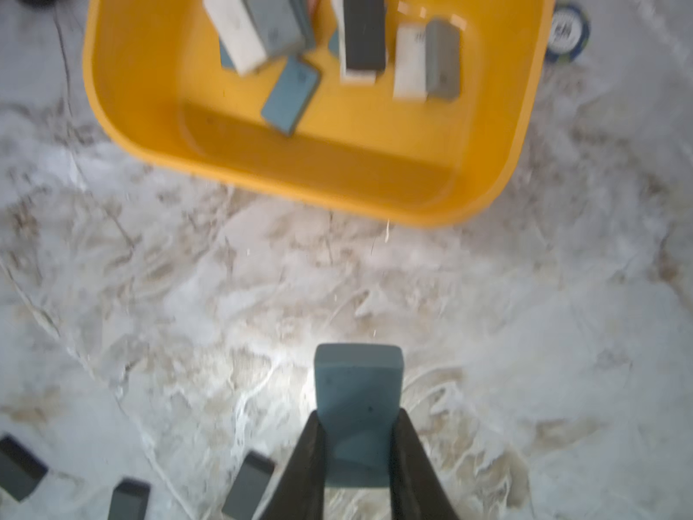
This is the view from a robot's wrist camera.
Distance of the point at (302, 109) from the lens?
Answer:
approx. 21.2 centimetres
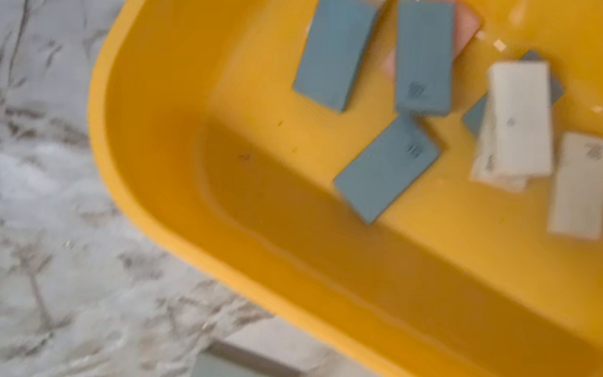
Distance of the point at (392, 220) from the lens?
Answer:
approx. 23.8 centimetres
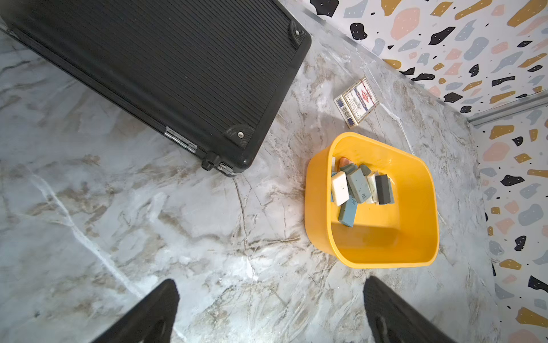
Distance of the black case at (148, 59) from the lens?
Answer:
approx. 16.6 centimetres
